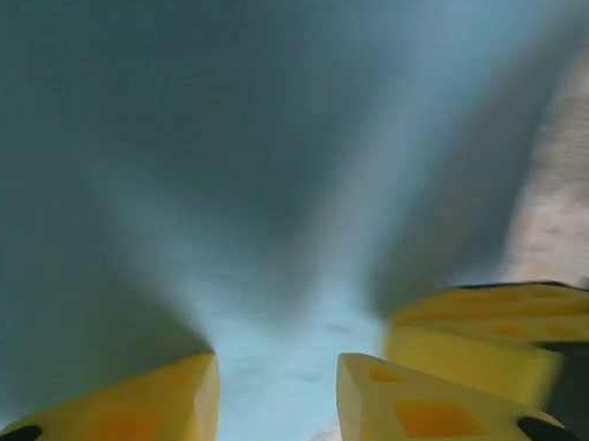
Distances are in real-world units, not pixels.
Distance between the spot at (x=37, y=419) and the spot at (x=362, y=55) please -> 103 mm
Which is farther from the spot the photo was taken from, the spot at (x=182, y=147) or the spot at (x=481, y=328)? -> the spot at (x=481, y=328)
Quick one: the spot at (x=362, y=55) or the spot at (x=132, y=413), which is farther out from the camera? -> the spot at (x=362, y=55)
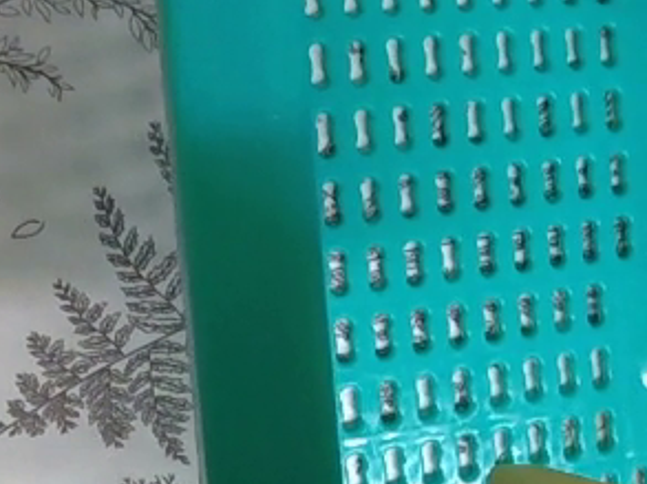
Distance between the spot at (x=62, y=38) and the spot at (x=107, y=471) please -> 92 mm
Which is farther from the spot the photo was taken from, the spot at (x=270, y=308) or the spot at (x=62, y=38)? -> the spot at (x=62, y=38)
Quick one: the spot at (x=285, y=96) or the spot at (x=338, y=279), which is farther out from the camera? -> the spot at (x=338, y=279)
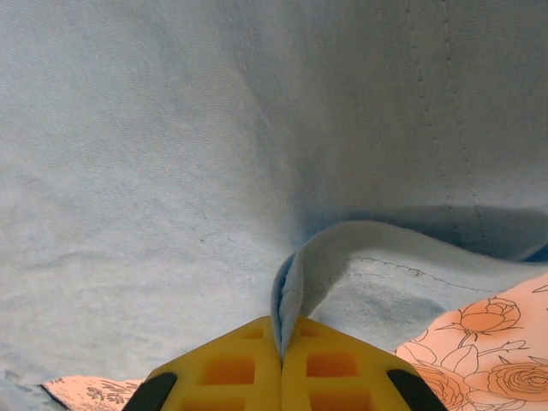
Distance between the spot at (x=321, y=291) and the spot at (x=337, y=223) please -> 23 mm
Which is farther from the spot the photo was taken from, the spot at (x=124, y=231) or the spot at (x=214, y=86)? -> the spot at (x=124, y=231)
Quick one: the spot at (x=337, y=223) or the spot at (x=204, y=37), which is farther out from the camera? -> the spot at (x=337, y=223)
